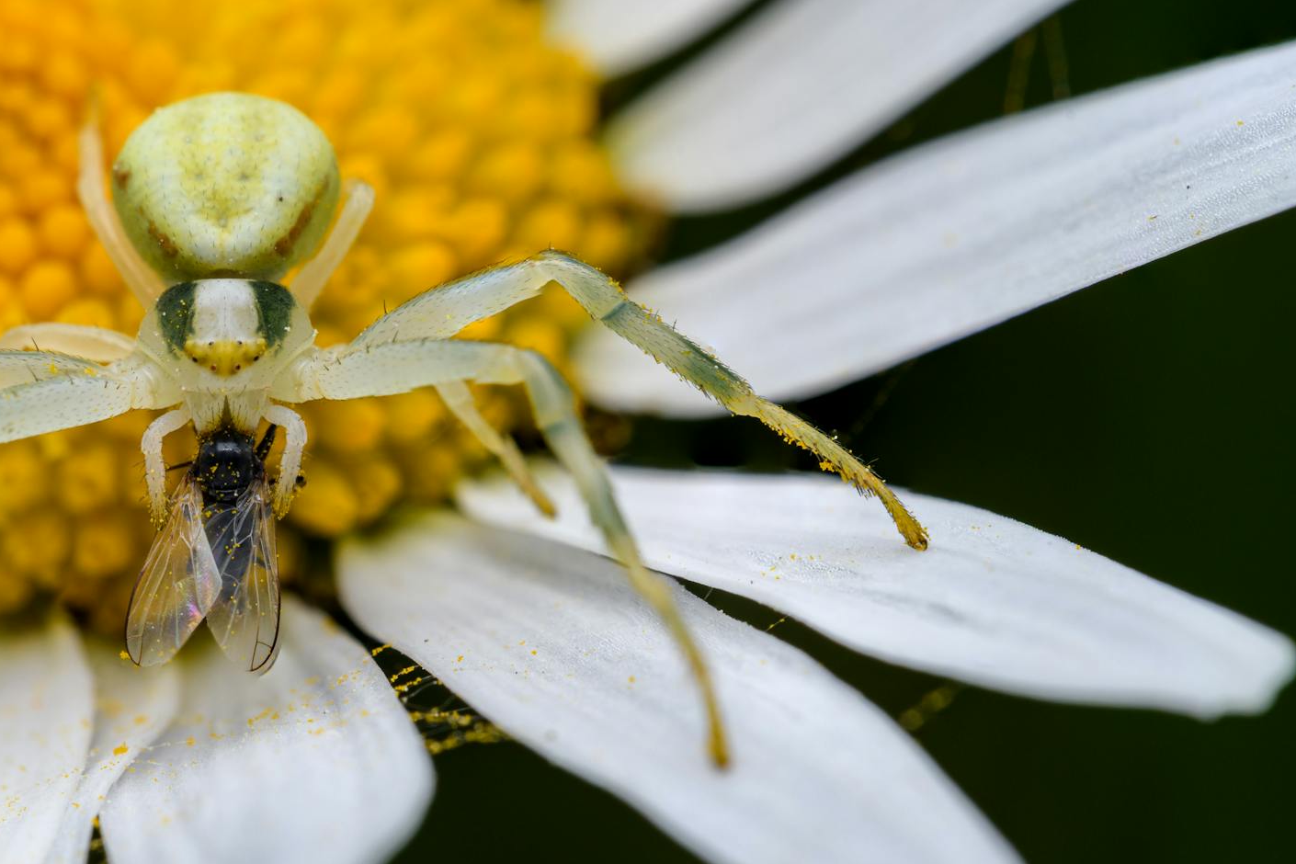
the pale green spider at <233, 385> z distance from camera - 50 mm.
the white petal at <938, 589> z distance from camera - 44 mm.
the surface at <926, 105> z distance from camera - 60 mm.
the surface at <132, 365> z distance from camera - 51 mm.
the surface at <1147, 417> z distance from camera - 53 mm.
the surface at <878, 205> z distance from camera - 56 mm.
